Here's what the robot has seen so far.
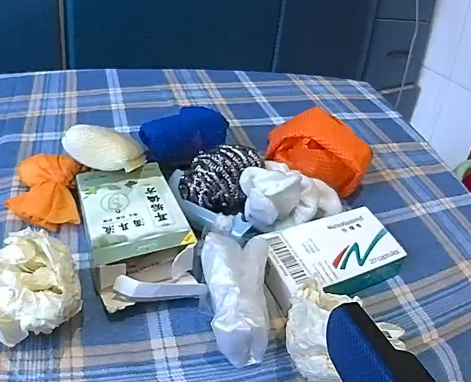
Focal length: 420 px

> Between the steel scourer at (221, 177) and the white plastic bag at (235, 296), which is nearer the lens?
the white plastic bag
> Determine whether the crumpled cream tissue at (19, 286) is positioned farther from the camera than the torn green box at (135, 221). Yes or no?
no
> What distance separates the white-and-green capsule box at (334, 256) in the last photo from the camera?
roughly 0.25 metres
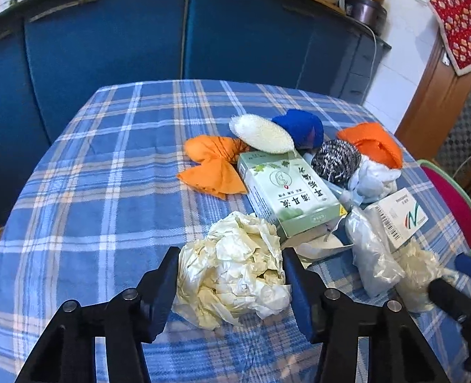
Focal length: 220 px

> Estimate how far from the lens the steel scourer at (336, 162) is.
roughly 0.18 metres
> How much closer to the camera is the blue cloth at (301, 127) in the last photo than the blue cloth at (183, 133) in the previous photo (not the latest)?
0.09 metres
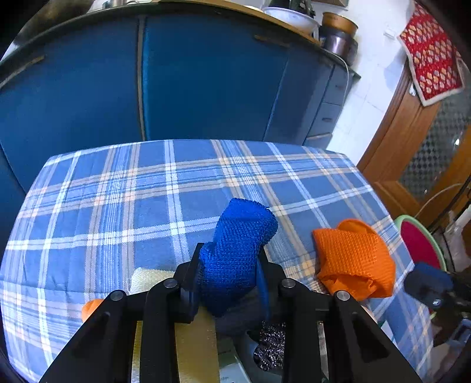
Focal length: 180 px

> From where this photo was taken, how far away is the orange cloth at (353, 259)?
roughly 0.11 metres
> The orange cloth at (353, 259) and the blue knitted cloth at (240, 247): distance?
roughly 0.09 metres
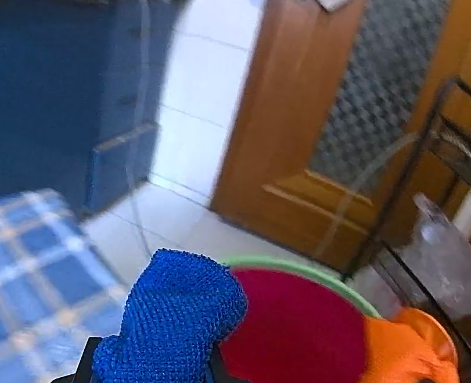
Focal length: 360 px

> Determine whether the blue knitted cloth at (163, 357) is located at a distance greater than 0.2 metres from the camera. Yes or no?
no
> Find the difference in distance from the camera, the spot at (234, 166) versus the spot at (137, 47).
roughly 0.27 metres
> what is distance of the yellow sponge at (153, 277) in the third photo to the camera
roughly 0.10 metres
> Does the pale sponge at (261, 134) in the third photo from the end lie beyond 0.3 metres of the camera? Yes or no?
no
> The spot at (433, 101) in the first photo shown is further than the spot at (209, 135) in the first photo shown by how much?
roughly 1.09 metres
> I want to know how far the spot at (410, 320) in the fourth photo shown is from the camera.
roughly 0.21 metres
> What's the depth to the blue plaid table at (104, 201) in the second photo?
roughly 0.16 metres
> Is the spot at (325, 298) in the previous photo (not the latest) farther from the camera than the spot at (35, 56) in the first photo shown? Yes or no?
no
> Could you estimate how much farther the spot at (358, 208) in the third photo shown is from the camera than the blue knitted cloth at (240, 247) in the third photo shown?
roughly 0.11 metres
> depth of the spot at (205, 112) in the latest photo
roughly 1.30 metres
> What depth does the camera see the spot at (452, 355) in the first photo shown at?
roughly 0.22 metres
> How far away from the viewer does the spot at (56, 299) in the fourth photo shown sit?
roughly 0.24 metres
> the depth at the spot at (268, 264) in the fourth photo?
roughly 0.40 metres
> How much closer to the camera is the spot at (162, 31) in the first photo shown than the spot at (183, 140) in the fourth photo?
0.67 metres
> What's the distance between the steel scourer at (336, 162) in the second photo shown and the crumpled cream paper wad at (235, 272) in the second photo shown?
roughly 0.14 metres
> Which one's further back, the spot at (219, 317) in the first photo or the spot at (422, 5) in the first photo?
the spot at (422, 5) in the first photo
